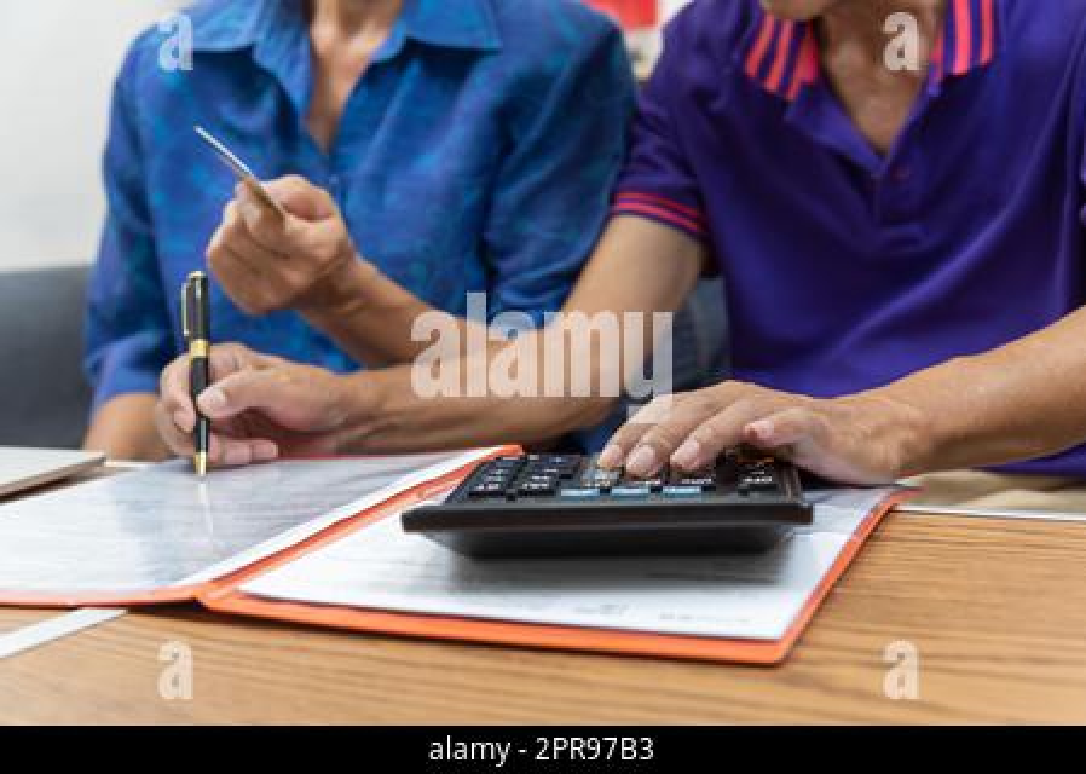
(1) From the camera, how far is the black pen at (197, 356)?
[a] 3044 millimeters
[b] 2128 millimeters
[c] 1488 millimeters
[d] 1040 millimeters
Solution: d
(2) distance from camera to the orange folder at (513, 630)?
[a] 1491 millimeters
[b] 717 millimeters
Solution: b
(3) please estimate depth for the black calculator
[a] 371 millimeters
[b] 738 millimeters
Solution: b
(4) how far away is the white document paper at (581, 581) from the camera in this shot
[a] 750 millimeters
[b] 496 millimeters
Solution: a
